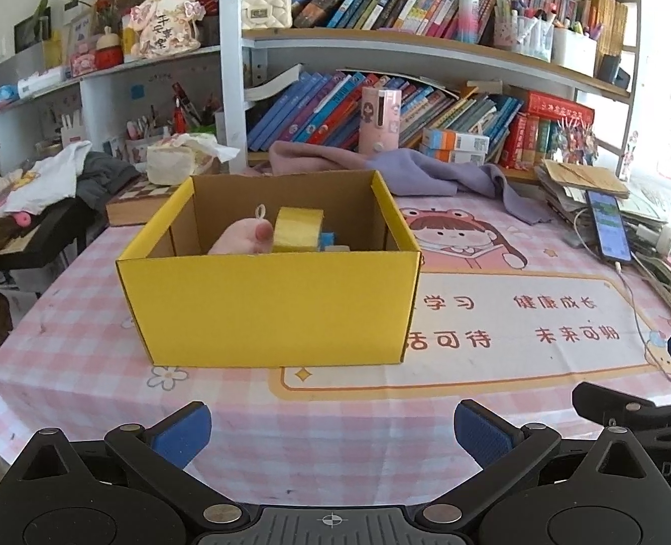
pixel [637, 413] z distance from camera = 4.2in
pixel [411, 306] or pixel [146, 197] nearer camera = Pixel [411, 306]
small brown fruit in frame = Nope
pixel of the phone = [608, 225]
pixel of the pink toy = [239, 235]
